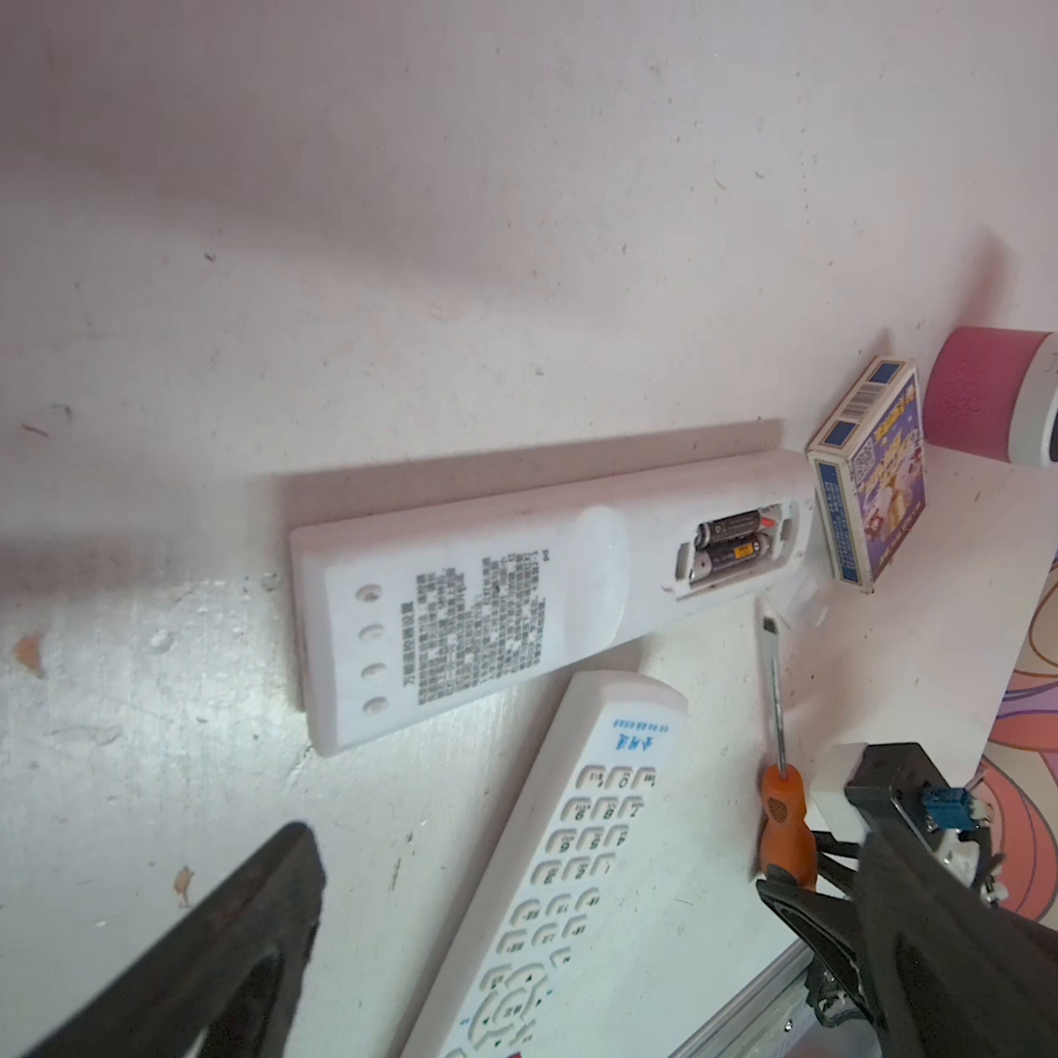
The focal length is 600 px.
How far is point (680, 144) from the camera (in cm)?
16.4
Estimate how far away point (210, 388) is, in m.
0.112
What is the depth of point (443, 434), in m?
0.147
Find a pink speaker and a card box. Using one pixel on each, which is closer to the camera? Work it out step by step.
Pink speaker: at (994, 395), depth: about 28.9 cm
Card box: at (870, 471), depth: about 25.5 cm
Depths: 25.5 < 28.9
Closer to the camera: card box
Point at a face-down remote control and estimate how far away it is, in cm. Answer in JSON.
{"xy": [469, 599], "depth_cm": 14.5}
